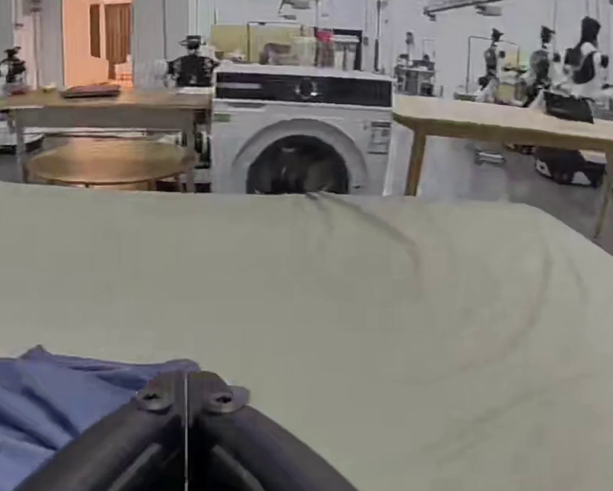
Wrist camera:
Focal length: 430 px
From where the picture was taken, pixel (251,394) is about 435 mm away.
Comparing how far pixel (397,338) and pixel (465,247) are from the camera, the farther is pixel (465,247).
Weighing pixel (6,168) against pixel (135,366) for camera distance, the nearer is pixel (135,366).
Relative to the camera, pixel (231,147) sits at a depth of 1360 mm.
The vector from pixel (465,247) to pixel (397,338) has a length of 361 mm.
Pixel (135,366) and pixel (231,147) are 1045 mm apart.
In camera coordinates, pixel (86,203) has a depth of 876 mm.
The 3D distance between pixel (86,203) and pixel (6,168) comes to 2725 mm.
